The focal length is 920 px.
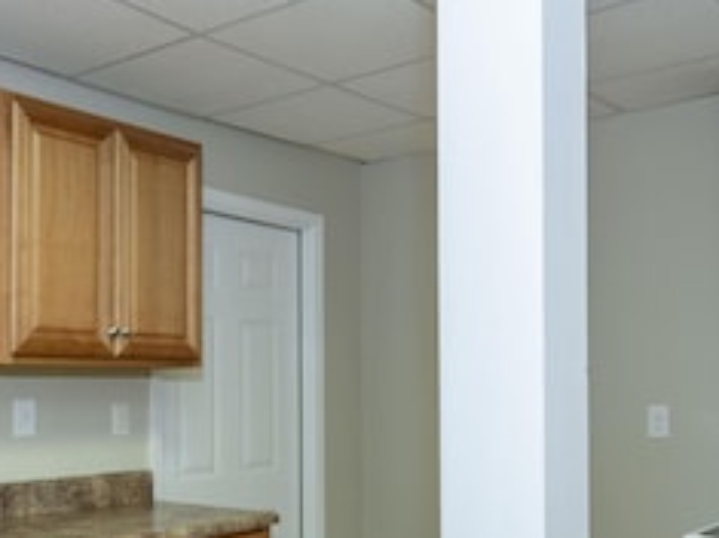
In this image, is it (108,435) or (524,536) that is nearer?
(524,536)

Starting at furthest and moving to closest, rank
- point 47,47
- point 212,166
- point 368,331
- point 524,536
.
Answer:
point 368,331 > point 212,166 > point 47,47 > point 524,536

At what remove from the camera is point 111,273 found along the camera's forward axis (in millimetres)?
2790

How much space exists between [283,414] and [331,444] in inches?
11.9

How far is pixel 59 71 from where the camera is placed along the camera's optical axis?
121 inches

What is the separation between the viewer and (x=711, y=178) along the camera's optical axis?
342 cm

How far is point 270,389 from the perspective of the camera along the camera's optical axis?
151 inches

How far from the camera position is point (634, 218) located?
141 inches

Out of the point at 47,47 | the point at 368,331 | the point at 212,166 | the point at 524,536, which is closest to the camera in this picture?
the point at 524,536

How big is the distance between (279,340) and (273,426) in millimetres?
367

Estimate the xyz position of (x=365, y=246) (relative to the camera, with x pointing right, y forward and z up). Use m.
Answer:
(0.02, 4.35, 0.09)

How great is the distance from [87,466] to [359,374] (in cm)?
153

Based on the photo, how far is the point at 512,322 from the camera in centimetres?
100

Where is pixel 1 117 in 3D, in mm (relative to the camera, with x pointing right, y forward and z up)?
(-978, 2567, 398)

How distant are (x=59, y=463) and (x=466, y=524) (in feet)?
7.57

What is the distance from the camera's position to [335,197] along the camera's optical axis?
422 centimetres

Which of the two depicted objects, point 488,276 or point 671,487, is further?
point 671,487

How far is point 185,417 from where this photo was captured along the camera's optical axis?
3408mm

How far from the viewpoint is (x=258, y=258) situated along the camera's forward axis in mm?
3853

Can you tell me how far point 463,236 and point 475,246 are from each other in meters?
0.02

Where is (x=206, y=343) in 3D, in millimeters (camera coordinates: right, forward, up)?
(-602, 3579, -306)

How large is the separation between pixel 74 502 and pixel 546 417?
239 centimetres
